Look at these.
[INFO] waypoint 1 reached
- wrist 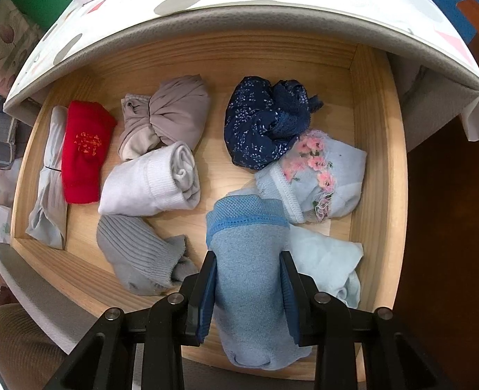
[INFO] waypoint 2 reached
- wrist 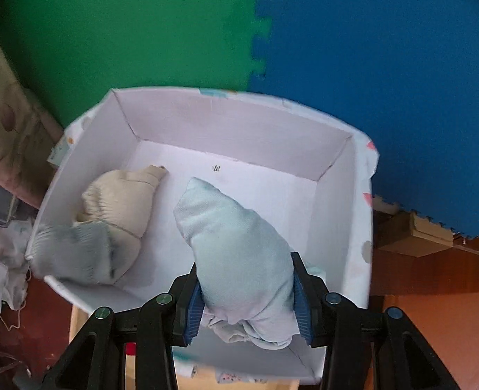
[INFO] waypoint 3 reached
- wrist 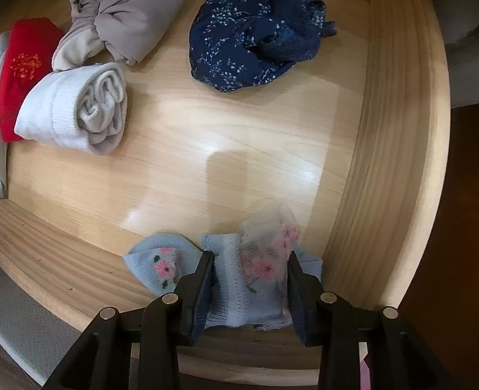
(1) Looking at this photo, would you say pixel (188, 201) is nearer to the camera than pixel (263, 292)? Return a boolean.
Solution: False
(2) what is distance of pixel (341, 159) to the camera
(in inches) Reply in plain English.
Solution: Roughly 5.9 in from the viewpoint.
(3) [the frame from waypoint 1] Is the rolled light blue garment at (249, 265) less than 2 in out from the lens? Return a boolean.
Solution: False
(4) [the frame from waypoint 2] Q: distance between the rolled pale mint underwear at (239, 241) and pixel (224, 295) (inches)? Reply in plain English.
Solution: It comes to 1.0 in.
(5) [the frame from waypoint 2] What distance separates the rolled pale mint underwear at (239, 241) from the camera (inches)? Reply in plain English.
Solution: Somewhere near 3.6 in.
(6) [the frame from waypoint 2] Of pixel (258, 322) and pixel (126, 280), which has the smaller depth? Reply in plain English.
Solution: pixel (258, 322)
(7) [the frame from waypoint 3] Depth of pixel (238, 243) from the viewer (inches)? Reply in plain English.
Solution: Somewhere near 4.6 in.
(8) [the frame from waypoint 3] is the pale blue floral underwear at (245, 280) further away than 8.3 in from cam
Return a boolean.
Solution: False
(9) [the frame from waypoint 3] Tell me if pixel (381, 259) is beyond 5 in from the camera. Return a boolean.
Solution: False
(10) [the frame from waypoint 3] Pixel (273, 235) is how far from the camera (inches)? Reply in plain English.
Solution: Roughly 4.5 in from the viewpoint.
